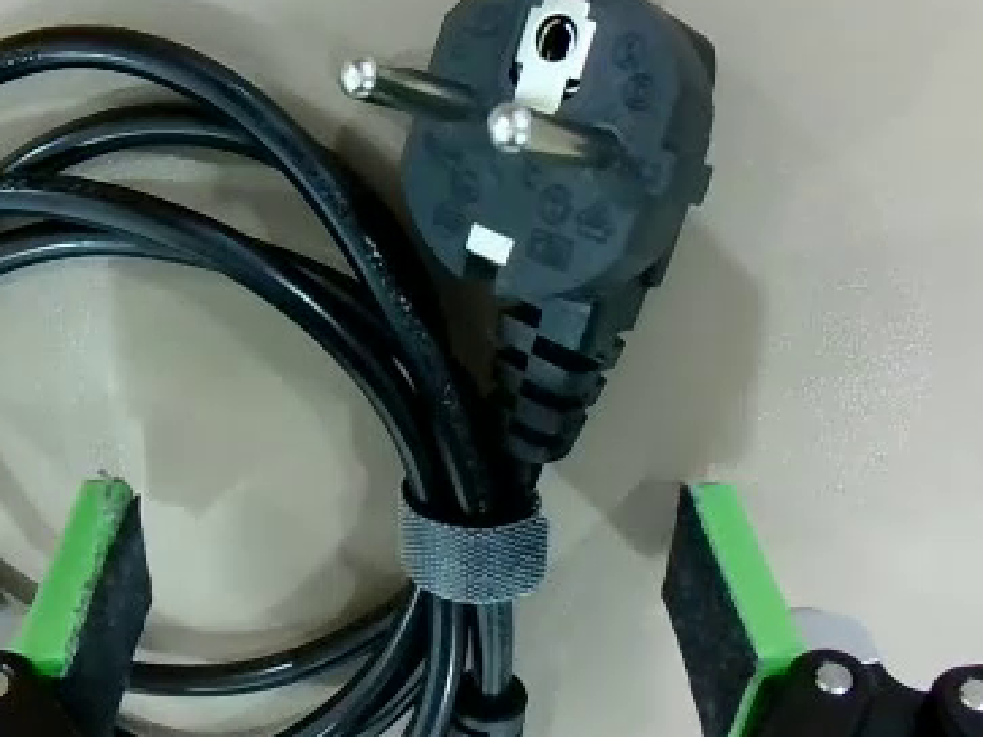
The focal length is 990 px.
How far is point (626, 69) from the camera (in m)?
0.097
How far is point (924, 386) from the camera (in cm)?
13.7
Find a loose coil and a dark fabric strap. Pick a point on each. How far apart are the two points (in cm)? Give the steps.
Loose coil: at (431, 396), depth: about 13.1 cm
Dark fabric strap: at (472, 554), depth: about 12.9 cm
Difference in the image plane: about 2.2 cm
Depth difference = 13.1 - 12.9 = 0.2 cm
Total distance = sqrt(difference in the image plane^2 + depth difference^2) = sqrt(2.2^2 + 0.2^2) = 2.2 cm
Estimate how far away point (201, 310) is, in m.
0.147
